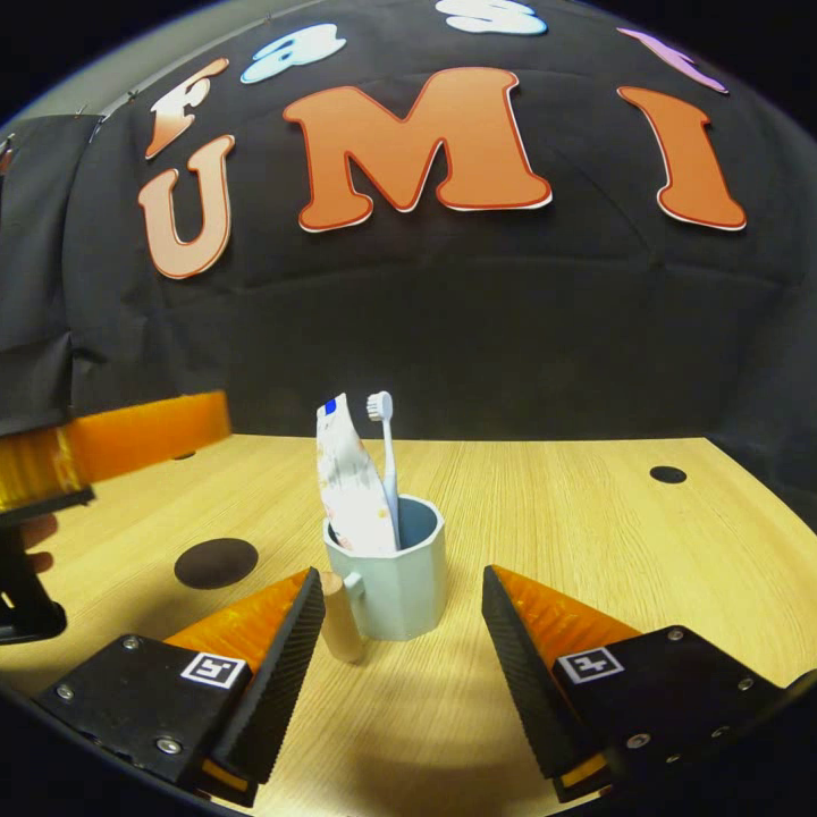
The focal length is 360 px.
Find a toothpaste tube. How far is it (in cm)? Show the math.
Pixel: (354, 500)
Endpoints: (319, 485), (376, 471)
Size in the image = sqrt((376 - 319)**2 + (485 - 471)**2) = 59 px
Actual size ~ 3.6 cm
Distance = focal length * actual size / size in the image = 360 * 3.6 / 59 = 22.0 cm
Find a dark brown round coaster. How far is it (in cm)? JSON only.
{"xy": [213, 565], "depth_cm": 30.8}
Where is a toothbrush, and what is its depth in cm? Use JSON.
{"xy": [379, 401], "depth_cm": 24.7}
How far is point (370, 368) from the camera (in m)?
0.561
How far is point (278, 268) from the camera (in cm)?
50.9
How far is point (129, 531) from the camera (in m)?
0.364
